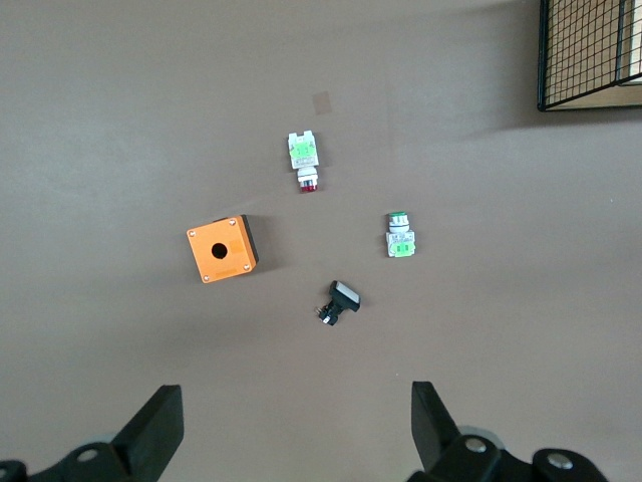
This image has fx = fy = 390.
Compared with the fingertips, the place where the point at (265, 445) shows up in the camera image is lower.
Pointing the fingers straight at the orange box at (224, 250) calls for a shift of 0.128 meters to the left and 0.022 meters up.
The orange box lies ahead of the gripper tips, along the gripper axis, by 0.376 meters.
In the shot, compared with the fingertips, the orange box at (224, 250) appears higher.
